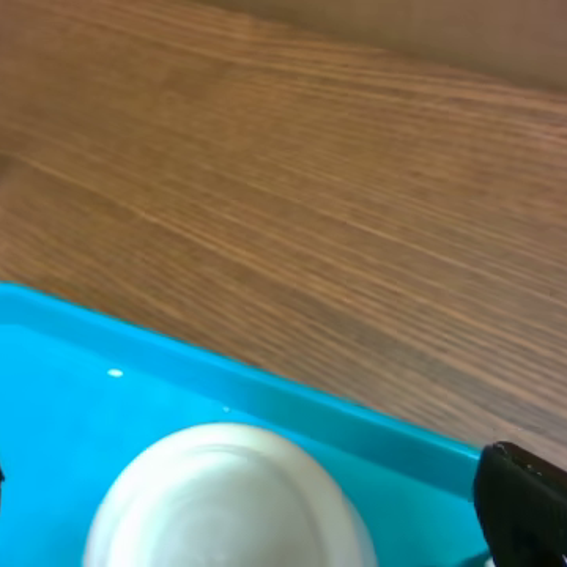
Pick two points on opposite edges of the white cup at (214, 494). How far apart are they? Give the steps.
Real size ≈ 4.9 cm
Edge pixels: (106, 494), (344, 494)
Size in pixels = 344 - 106 = 238 px
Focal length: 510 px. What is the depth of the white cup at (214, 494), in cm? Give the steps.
Depth = focal length × real size / size in pixels = 510 × 4.9 / 238 = 10.5 cm
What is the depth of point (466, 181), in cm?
23.8
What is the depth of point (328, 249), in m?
0.232
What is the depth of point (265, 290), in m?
0.226
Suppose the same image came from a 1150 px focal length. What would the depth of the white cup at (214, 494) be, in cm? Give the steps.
Depth = focal length × real size / size in pixels = 1150 × 4.9 / 238 = 23.7 cm
